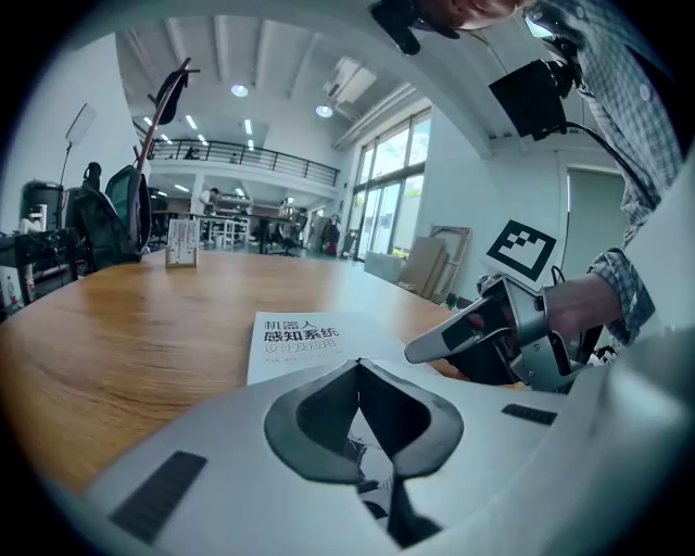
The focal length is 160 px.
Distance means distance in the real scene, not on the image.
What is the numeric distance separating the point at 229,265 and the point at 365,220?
447.6 cm

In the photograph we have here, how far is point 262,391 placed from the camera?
0.201 feet

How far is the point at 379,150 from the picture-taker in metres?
4.09

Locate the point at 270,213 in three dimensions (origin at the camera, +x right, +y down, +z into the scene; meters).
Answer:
(-2.794, -2.210, 4.973)

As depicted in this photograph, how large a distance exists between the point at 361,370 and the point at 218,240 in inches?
185.45

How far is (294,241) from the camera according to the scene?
305.3 centimetres

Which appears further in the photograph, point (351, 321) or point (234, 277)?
point (234, 277)

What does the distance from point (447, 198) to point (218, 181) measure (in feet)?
20.90

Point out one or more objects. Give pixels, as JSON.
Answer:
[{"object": "small upright sign", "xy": [182, 242]}]

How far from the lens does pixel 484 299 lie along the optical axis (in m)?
0.12

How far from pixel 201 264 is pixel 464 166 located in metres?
3.31

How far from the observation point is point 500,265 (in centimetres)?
11.5

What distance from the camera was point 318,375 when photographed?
0.258ft

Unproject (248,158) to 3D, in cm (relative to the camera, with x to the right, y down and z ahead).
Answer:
(-336.9, -385.7, 399.4)

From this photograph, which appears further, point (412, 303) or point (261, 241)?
point (261, 241)

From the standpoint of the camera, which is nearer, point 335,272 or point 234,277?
point 234,277

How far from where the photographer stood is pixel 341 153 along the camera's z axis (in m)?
5.17

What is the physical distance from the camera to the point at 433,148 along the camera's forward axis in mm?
2479
